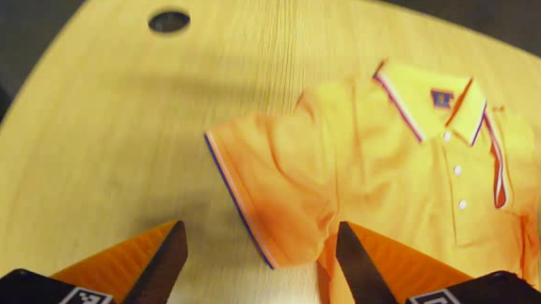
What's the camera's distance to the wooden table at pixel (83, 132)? 24.2 centimeters
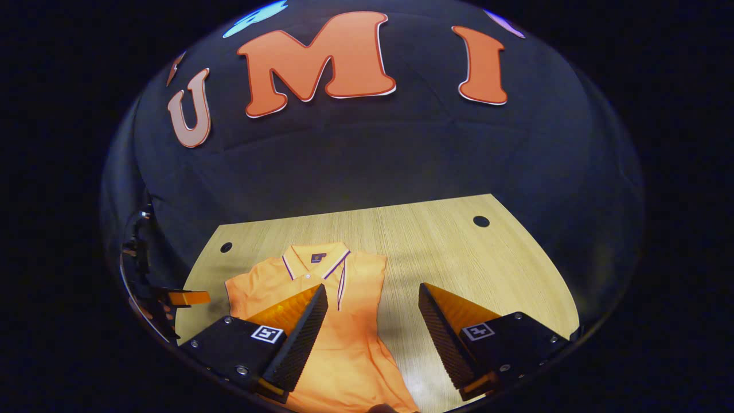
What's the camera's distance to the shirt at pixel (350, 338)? 24.1 centimeters
